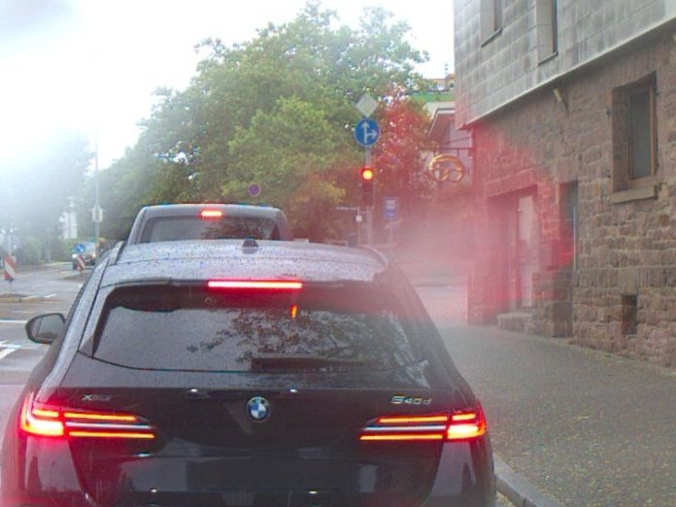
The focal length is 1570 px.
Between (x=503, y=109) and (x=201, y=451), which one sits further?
(x=503, y=109)

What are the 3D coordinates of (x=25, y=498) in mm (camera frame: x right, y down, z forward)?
(-1048, 786, 5223)

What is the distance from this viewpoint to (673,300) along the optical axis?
671 inches

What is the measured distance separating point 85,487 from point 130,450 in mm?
198

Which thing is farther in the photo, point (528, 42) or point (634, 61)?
point (528, 42)

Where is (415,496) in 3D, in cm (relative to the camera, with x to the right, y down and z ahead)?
(26, 78, 532)

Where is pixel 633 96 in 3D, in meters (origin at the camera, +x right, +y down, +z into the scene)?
(3.60, -1.82, 19.32)

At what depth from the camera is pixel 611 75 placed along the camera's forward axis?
1948 centimetres

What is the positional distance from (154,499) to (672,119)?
12.9 meters

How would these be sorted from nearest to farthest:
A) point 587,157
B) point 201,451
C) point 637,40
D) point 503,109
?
1. point 201,451
2. point 637,40
3. point 587,157
4. point 503,109

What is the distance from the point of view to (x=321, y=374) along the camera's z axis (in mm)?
5336

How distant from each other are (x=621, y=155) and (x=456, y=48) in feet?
27.7

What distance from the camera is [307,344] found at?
17.4 feet

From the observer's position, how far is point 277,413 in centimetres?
528

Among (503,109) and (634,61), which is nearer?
(634,61)

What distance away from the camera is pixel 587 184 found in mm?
20619

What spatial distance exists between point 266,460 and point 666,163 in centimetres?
1288

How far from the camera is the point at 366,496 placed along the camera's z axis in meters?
5.40

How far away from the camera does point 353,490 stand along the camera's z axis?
5272mm

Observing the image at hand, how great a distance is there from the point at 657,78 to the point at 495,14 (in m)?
7.35

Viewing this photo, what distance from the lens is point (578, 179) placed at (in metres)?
21.1

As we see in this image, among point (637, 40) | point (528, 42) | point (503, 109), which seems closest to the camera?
point (637, 40)

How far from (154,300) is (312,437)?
0.71 m
